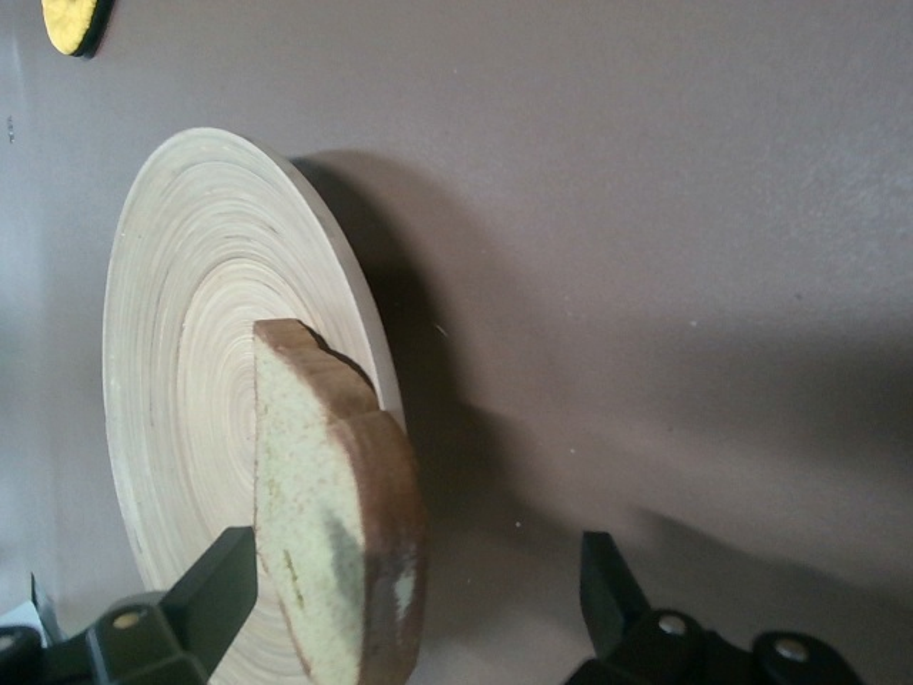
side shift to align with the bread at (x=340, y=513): Left 25 mm.
